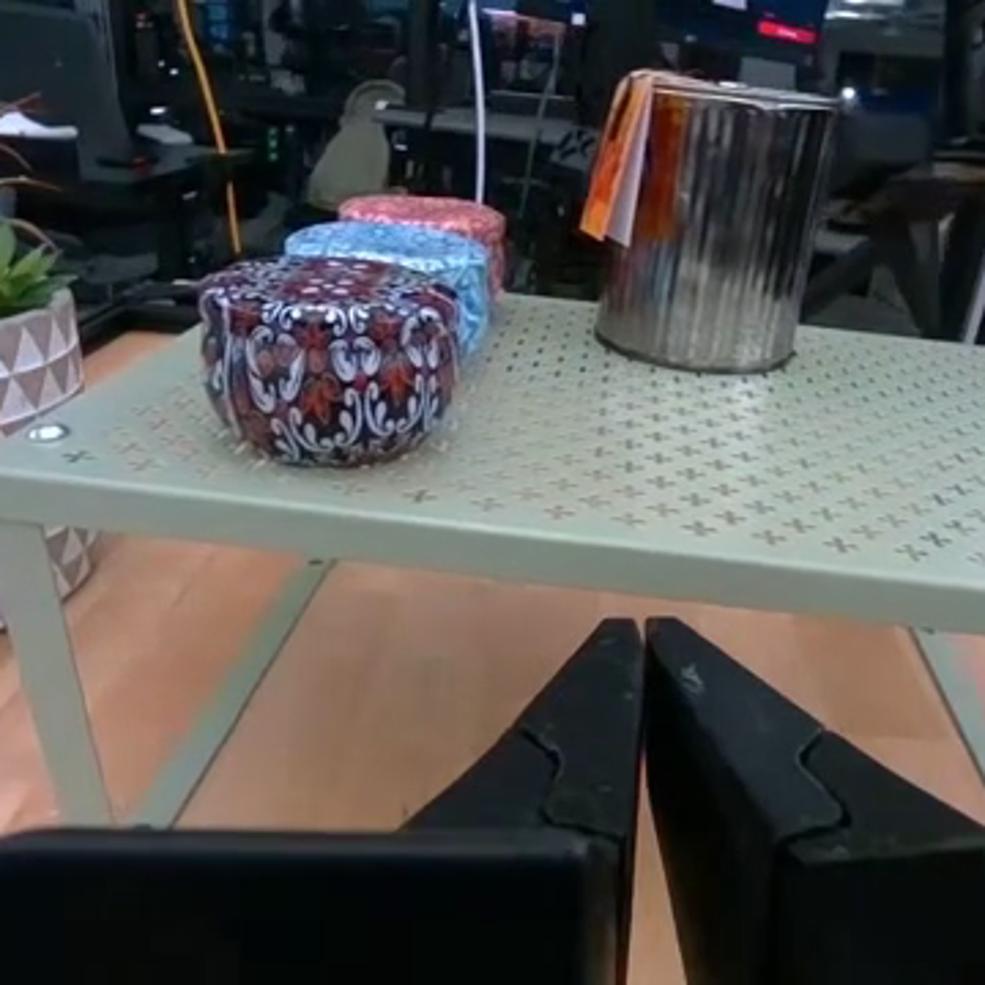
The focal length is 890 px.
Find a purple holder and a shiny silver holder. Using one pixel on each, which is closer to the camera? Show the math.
Purple holder: at (326, 362), depth ≈ 18.4 cm
Shiny silver holder: at (710, 222), depth ≈ 28.4 cm
Depths: 18.4 < 28.4
Closer to the camera: purple holder
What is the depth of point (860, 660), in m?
0.392
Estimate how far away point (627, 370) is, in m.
0.290
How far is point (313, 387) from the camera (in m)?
0.186
